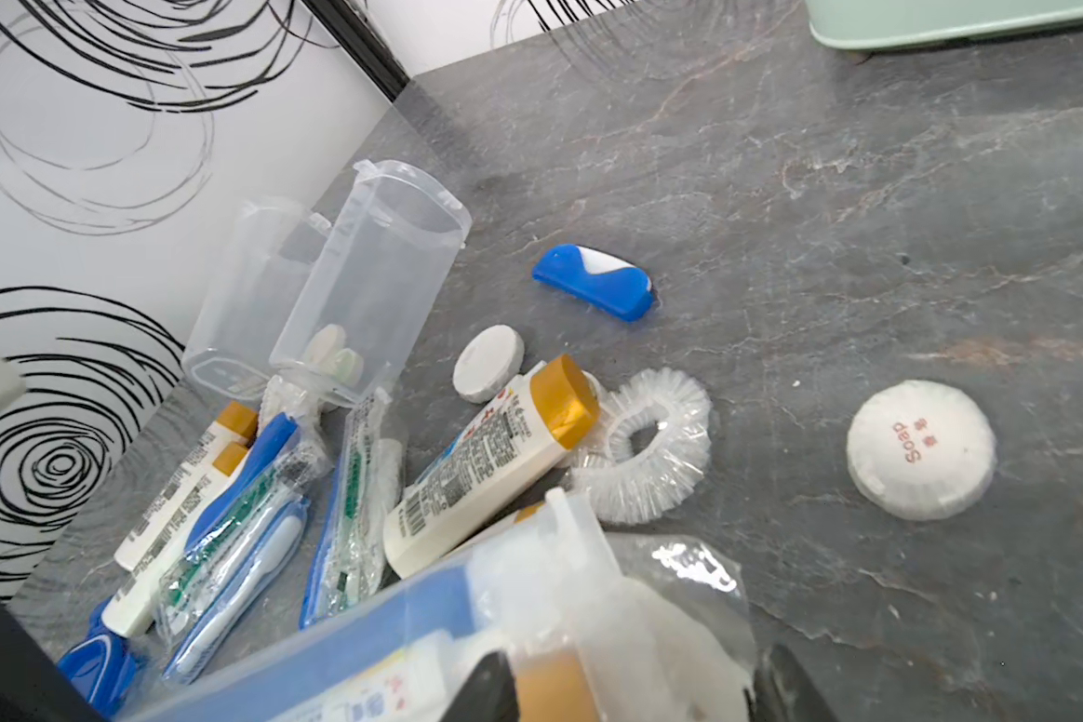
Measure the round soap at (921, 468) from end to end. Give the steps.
Physical size ≈ 4.4 cm
Edges: (921, 381), (921, 519)
Size in pixels = 519 - 381 = 138 px
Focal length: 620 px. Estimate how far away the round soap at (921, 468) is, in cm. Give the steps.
Distance = focal length × physical size / size in pixels = 620 × 4.4 / 138 = 19.8 cm
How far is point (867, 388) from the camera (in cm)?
24.0
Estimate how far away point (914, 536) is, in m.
0.203
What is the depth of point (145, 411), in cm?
65.5
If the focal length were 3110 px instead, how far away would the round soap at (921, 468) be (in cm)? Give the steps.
Distance = focal length × physical size / size in pixels = 3110 × 4.4 / 138 = 99.2 cm
